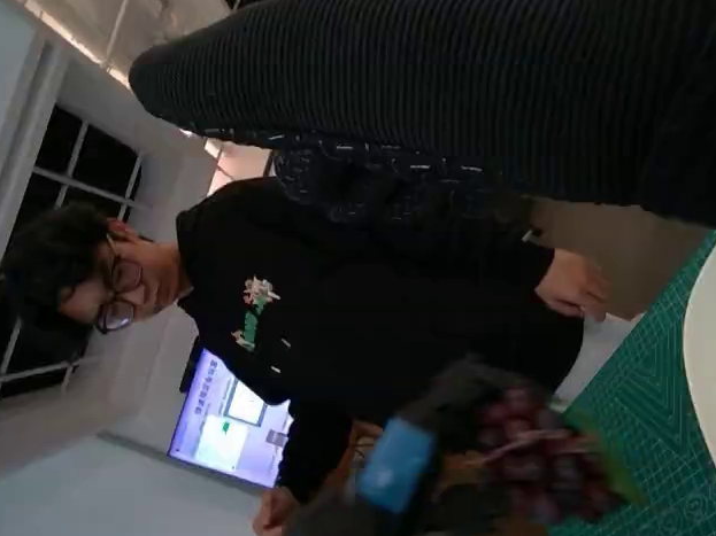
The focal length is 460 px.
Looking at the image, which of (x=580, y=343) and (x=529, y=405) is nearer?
(x=529, y=405)

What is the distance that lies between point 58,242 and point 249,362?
302 mm

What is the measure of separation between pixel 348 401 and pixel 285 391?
112 millimetres

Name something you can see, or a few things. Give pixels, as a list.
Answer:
- lit screen (229,433)

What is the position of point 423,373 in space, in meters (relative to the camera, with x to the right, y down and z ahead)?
(0.085, 0.137, 0.601)

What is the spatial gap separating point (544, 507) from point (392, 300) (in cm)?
38.5

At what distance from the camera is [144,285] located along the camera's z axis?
0.629m

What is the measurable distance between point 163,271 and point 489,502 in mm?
548

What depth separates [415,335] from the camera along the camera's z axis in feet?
1.959

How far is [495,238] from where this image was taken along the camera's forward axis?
608 millimetres

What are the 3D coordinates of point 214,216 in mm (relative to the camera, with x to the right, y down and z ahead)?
(-211, -76, 678)

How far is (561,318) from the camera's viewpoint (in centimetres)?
60.6

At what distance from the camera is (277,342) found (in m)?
0.648

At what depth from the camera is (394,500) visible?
8.74 inches

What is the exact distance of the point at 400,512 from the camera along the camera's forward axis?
0.723 feet

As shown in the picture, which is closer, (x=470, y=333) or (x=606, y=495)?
(x=606, y=495)

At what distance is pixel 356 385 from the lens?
627 mm
